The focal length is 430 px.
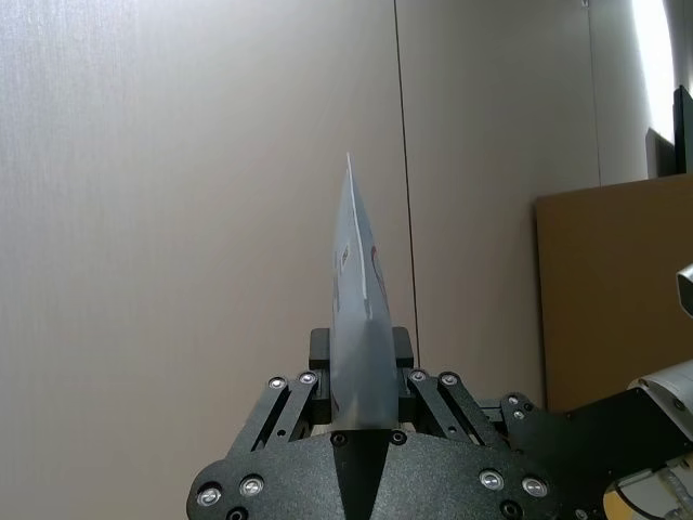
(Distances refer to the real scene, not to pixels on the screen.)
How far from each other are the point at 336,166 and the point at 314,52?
0.147m

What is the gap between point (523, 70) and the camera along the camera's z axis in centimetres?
95.9

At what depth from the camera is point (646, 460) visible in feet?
0.786

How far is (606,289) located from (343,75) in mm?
670

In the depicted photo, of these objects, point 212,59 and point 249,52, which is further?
point 249,52

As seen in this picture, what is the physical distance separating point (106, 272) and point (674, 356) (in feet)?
2.997

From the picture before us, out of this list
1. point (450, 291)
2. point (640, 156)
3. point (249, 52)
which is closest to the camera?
point (249, 52)

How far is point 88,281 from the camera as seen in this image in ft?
1.198

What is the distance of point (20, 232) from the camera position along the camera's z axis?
0.333 m

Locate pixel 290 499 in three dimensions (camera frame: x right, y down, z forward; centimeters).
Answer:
(-1.3, 5.8, 10.3)

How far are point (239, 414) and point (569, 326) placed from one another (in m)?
0.750

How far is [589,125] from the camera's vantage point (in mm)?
1247

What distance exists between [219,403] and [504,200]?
0.686 meters

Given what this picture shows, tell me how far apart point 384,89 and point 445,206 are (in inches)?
8.67

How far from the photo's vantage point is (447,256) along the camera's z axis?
0.734 m

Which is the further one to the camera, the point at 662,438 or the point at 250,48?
the point at 250,48

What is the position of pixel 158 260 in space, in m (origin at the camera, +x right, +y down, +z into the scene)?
(-0.179, -0.001, 0.407)

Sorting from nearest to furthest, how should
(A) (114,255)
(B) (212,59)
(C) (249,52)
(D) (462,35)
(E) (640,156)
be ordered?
(A) (114,255) → (B) (212,59) → (C) (249,52) → (D) (462,35) → (E) (640,156)

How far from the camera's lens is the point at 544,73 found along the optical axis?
1.039 m

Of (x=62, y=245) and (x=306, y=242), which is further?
(x=306, y=242)

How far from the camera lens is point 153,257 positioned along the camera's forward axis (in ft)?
1.325

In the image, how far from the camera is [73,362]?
1.163 feet

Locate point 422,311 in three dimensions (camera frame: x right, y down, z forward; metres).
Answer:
(0.124, 0.079, 0.684)
